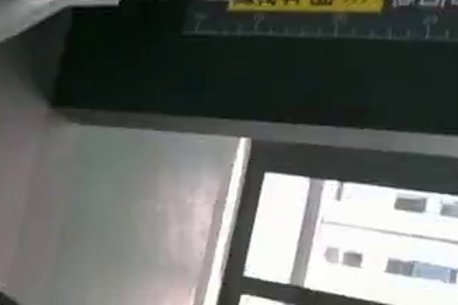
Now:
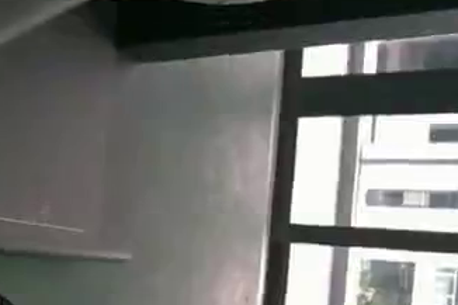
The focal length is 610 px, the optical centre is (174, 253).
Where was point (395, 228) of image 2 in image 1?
[346, 294]
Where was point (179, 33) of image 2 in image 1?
[114, 103]
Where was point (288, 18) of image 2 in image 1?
[221, 108]
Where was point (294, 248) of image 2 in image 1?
[244, 299]
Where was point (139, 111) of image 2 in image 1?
[70, 172]
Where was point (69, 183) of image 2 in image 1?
out of view
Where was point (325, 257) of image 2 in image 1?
out of view
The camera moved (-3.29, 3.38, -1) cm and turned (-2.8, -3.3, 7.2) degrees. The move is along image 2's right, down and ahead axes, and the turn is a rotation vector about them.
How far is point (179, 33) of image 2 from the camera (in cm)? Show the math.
Same point in image 1: (114, 103)
Lens distortion: small
Without the rotation = (114, 103) rotated by (2.8, 3.3, -7.2) degrees = (128, 78)
Disparity in x = 128 − 179 = -51 px
Pixels from centre = 128 − 174 = -46 px
Depth = (focal length × move right − pixels from centre × move ahead) / disparity = (610 × (-3.29) − (-46) × (-1)) / (-51) = (-2006.9 − 46) / (-51) = -2052.9 / (-51) = 40.3 cm
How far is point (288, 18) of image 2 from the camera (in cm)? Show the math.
Same point in image 1: (221, 108)
Lens distortion: small
Without the rotation = (221, 108) rotated by (2.8, 3.3, -7.2) degrees = (236, 68)
Disparity in x = 236 − 288 = -52 px
Pixels from centre = 236 − 174 = 62 px
Depth = (focal length × move right − pixels from centre × move ahead) / disparity = (610 × (-3.29) − 62 × (-1)) / (-52) = (-2006.9 − (-62)) / (-52) = -1944.9 / (-52) = 37.4 cm
